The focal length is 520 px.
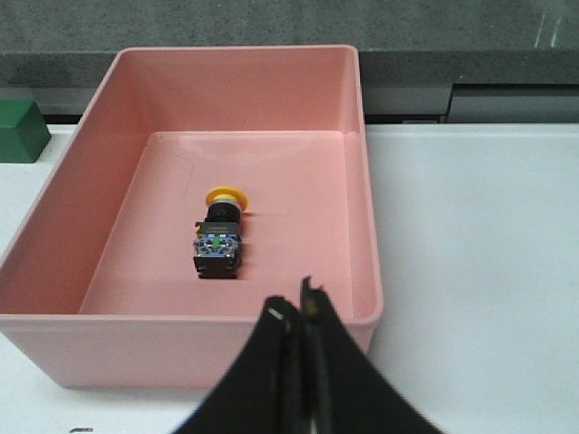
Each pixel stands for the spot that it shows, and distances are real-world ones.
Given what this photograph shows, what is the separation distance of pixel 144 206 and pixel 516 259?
340 millimetres

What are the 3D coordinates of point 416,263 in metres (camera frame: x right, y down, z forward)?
(0.108, 0.040, 0.447)

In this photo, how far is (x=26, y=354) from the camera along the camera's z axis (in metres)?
0.340

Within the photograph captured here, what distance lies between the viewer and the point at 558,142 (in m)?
0.548

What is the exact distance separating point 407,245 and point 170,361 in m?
0.228

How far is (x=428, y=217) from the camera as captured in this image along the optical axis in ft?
1.586

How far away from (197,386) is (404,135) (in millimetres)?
344

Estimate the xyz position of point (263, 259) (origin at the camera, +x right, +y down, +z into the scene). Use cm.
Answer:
(-2.2, 3.7, 45.3)

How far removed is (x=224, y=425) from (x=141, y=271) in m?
0.397

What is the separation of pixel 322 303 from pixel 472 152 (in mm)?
482

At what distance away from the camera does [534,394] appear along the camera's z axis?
14.42 inches

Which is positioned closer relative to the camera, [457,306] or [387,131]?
[457,306]

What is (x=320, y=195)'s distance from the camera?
504 mm

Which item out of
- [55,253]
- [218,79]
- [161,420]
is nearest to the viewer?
[161,420]

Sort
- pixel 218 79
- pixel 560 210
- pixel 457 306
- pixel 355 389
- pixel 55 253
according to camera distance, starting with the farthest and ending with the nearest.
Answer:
1. pixel 218 79
2. pixel 560 210
3. pixel 457 306
4. pixel 55 253
5. pixel 355 389

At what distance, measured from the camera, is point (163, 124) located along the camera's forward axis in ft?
1.882

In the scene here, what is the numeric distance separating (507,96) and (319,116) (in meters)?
0.205

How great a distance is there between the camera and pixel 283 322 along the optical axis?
0.098 metres

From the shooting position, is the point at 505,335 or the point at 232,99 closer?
the point at 505,335

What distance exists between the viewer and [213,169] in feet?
1.759

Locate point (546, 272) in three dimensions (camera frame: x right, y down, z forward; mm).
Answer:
(213, 45, 437)

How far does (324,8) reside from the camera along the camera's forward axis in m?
0.581

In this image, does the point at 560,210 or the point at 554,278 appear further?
the point at 560,210
